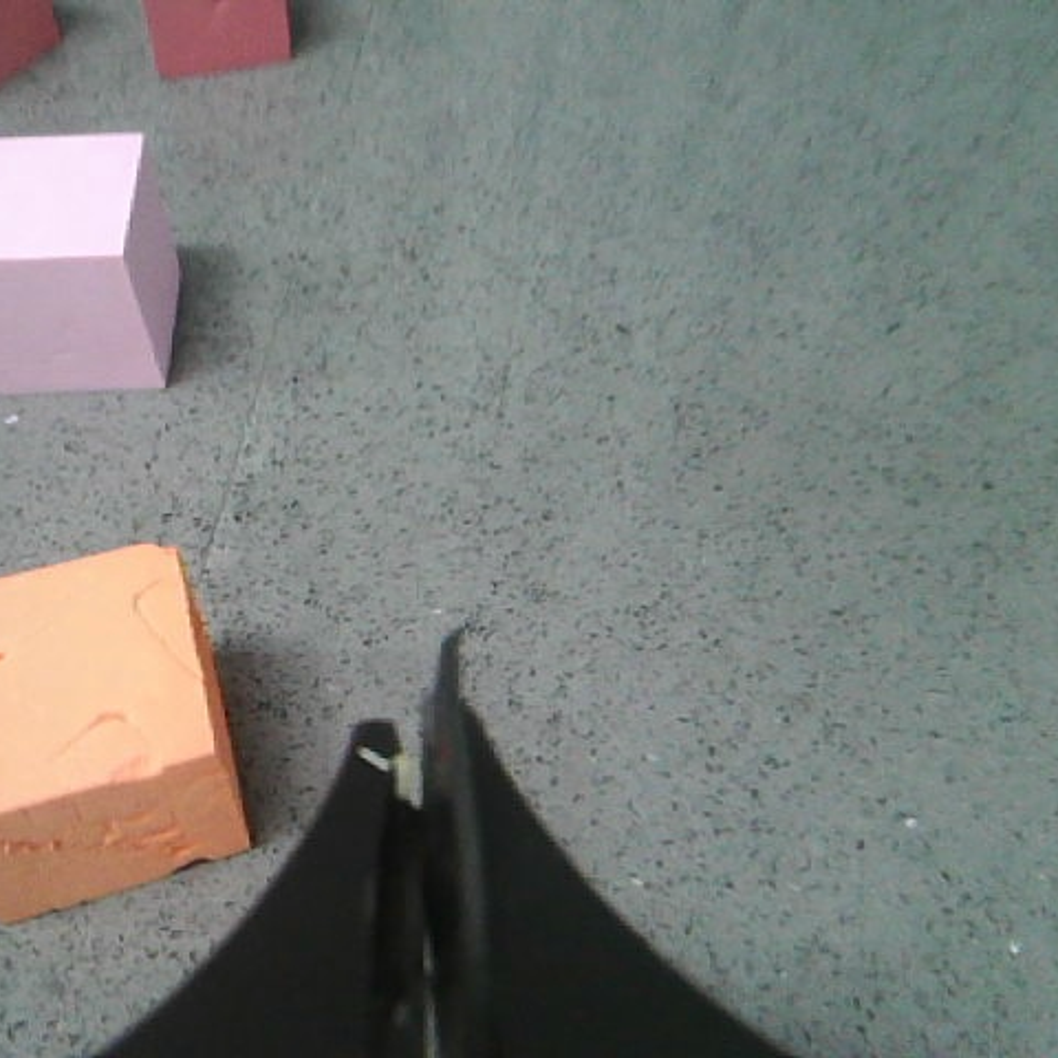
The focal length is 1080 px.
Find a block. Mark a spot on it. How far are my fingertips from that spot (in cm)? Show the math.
Where the fingertips would meet: pixel (426, 801), depth ≈ 11.7 cm
Block: pixel (45, 258), depth ≈ 32.5 cm
Ahead = object depth − fingertip depth = 32.5 − 11.7 = 20.8 cm
Right of the fingertips ≈ -10.8 cm
Down from the fingertips ≈ -10.5 cm
Straight-line distance = √(ahead² + right² + down²) = √(20.8² + (-10.8)² + (-10.5)²) = 25.7 cm
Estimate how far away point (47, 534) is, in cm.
33.7
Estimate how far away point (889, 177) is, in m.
0.435
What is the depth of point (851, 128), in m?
0.454
